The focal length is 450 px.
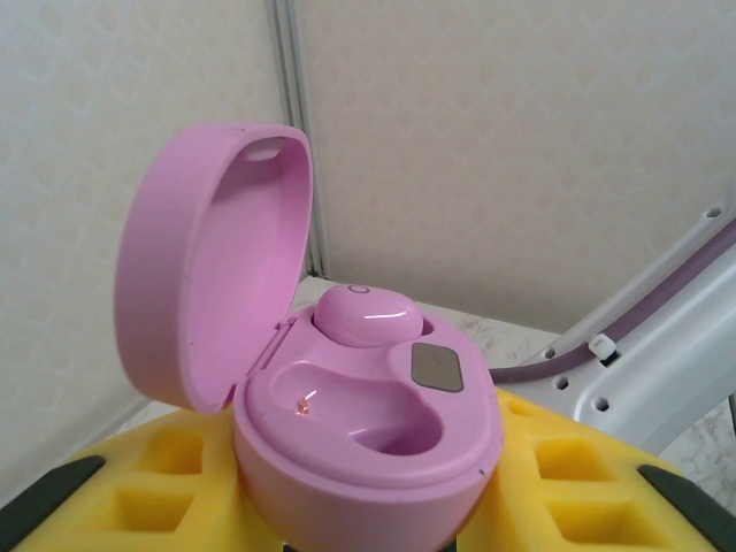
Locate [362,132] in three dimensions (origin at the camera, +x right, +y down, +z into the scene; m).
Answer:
(-0.005, -0.252, 0.795)

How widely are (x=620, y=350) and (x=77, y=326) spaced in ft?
1.951

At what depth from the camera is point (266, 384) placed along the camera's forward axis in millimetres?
65

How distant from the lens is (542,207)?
0.703m

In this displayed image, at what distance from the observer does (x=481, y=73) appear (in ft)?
2.150

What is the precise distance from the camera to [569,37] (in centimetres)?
58.3

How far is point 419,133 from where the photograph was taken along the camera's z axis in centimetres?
74.6

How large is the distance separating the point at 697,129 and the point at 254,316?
2.221 feet

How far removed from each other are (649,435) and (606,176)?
0.549 metres

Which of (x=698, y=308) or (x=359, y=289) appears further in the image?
(x=698, y=308)

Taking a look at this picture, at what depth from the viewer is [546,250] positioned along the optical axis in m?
0.731

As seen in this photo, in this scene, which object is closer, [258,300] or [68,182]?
[258,300]

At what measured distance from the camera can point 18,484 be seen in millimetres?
531

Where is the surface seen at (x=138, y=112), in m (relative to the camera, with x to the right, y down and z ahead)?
(-0.290, -0.208, 0.568)

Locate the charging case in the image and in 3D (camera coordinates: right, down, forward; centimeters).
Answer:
[368,414], at (0.0, 2.1, 6.6)

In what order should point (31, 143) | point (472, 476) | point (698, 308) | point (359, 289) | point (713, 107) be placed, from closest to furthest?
point (472, 476) → point (359, 289) → point (698, 308) → point (31, 143) → point (713, 107)

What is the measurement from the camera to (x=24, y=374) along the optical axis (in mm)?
511

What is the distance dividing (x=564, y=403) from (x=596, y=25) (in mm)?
569
